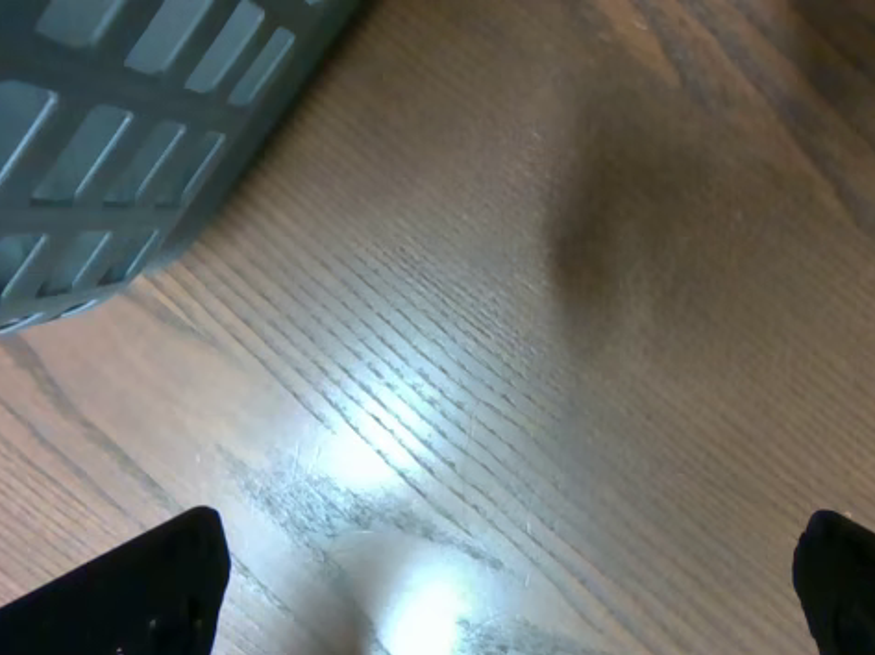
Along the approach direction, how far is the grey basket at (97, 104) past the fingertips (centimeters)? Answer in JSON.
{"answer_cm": 6.1}

